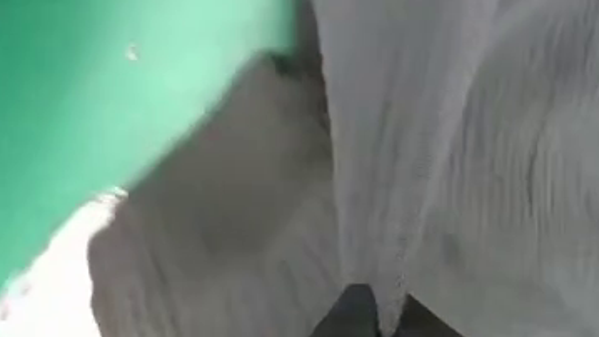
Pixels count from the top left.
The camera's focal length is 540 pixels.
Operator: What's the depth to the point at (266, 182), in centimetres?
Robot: 26 cm
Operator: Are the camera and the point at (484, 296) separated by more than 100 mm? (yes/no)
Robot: Yes
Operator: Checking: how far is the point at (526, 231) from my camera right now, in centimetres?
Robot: 26 cm
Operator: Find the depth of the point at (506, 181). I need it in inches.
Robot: 10 in
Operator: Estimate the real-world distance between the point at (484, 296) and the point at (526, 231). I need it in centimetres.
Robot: 4 cm
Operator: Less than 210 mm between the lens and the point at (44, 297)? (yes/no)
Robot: No
